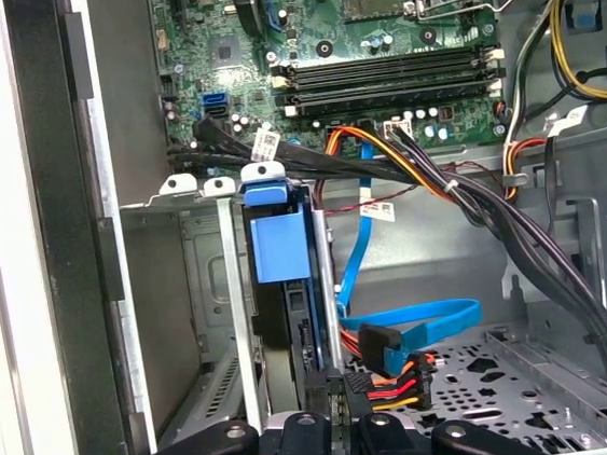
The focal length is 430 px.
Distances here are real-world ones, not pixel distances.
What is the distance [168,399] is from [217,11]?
10.17 inches

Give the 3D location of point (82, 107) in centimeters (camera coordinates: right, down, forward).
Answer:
(-8.1, -4.4, 15.7)

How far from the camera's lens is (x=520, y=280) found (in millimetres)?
271

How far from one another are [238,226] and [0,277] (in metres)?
0.266

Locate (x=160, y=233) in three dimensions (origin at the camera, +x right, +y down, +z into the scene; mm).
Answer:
(-92, 4, 275)

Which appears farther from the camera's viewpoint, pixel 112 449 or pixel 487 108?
pixel 487 108

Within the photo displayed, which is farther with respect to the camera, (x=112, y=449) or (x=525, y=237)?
(x=525, y=237)

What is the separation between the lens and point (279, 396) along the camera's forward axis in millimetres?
180

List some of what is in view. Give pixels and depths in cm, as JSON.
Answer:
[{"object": "disk", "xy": [280, 247], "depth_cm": 17.2}]

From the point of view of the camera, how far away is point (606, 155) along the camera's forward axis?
21.1cm

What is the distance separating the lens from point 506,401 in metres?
0.232

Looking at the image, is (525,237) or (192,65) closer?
(525,237)

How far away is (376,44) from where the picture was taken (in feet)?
0.997

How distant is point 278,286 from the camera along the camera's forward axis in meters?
0.177

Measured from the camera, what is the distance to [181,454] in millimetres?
95

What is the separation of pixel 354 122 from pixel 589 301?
179 mm

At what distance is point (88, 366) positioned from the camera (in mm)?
158

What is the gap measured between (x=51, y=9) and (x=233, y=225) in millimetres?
101
